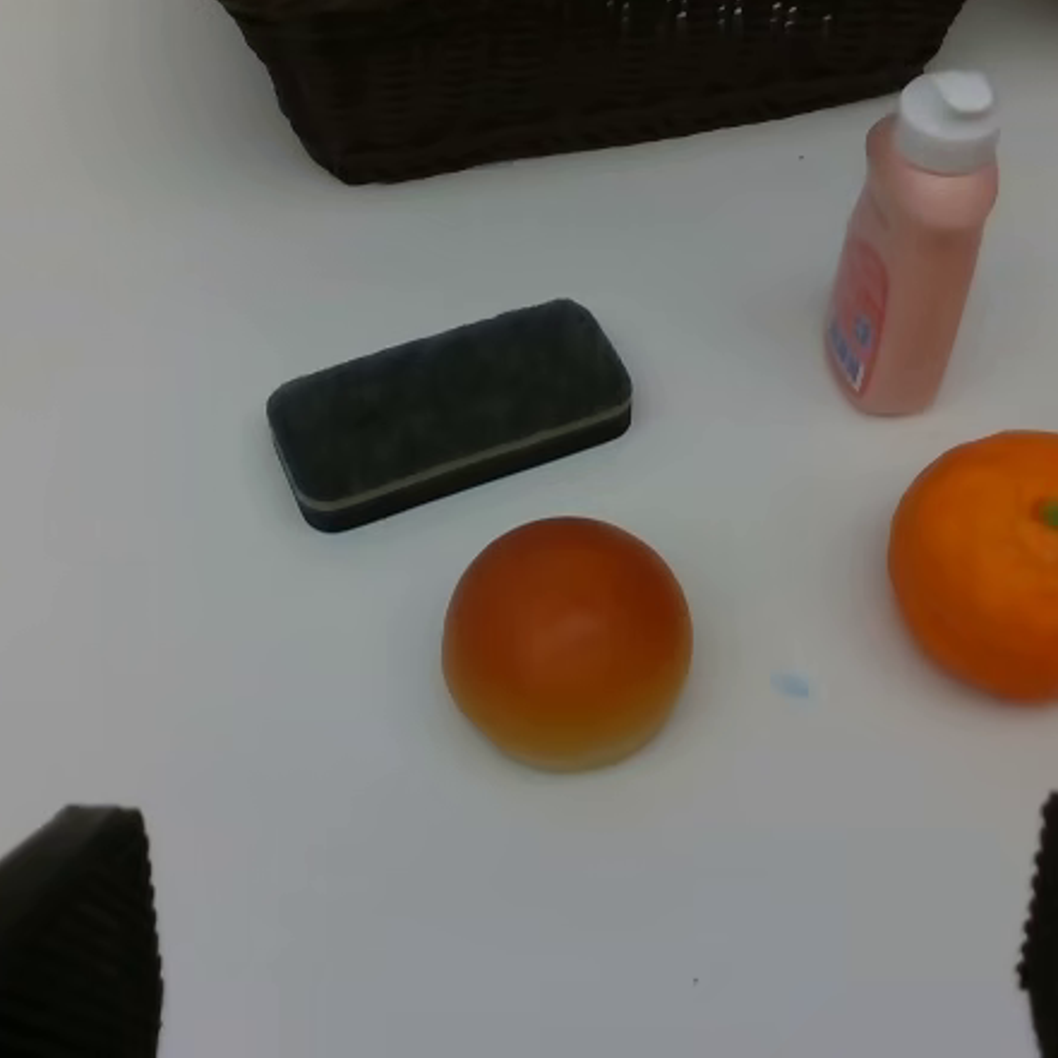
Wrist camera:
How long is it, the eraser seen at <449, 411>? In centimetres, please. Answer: 10.4 centimetres
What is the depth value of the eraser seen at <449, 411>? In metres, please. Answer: 0.419 metres
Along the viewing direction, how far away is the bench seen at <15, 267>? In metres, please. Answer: 0.479 metres
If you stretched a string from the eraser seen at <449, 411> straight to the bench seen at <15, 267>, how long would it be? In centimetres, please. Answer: 16.6 centimetres
